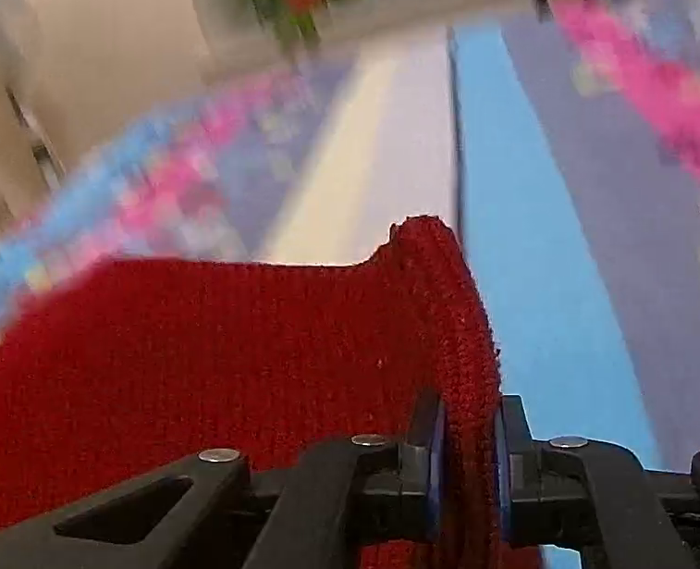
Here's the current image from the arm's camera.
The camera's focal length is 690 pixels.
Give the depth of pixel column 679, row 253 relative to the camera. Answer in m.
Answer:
roughly 0.466 m
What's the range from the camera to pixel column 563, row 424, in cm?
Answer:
roughly 35.6 cm
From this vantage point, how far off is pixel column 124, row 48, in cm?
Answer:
roughly 200.7 cm
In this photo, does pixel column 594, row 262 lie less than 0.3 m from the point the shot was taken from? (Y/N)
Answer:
N
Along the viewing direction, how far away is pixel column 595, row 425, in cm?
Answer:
roughly 34.6 cm
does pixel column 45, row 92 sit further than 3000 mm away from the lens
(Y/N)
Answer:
N
